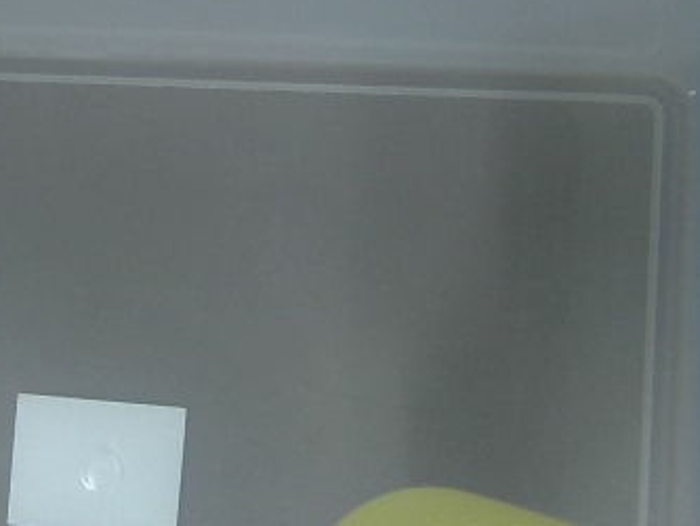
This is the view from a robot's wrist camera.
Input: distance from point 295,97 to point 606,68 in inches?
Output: 3.3 inches
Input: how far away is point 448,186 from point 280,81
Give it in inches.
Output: 2.1 inches
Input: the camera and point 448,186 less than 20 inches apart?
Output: Yep
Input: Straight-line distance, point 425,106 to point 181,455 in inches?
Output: 4.5 inches
